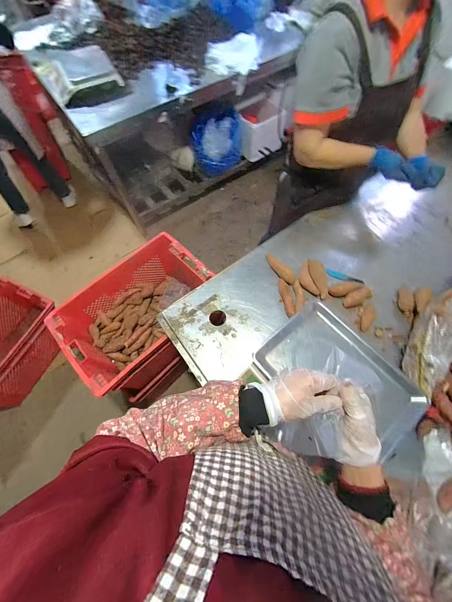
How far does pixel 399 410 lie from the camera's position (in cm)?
58.0

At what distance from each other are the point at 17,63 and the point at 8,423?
7.255 ft

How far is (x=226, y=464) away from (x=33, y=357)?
158.8 centimetres

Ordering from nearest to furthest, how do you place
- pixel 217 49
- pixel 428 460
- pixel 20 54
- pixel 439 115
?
pixel 428 460
pixel 439 115
pixel 217 49
pixel 20 54

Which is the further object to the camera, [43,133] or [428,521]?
[43,133]

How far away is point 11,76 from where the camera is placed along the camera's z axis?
158.8 centimetres

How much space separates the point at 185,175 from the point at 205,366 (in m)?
1.672

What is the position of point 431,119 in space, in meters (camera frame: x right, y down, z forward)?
(0.925, -0.815, 1.114)

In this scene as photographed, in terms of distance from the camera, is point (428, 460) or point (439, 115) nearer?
point (428, 460)

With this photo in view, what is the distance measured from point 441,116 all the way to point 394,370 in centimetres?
121.3

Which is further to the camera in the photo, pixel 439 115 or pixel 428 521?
pixel 439 115

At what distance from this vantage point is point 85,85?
4.222 feet

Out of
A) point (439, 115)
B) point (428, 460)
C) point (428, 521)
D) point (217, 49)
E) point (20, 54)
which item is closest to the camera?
point (428, 521)

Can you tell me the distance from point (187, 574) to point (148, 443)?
0.190 m

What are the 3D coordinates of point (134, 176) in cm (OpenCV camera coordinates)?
(-62.7, -85.1, 169.3)

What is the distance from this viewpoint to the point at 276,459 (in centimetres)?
33.9

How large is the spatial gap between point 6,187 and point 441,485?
9.100 ft

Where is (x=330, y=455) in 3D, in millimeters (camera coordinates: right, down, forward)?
(158, 233, 373)

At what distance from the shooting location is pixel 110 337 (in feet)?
3.823

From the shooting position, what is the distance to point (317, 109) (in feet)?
2.114

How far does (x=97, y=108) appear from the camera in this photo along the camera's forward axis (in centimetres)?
136.7

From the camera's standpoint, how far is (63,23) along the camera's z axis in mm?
1608

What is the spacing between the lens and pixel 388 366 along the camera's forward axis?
589 millimetres
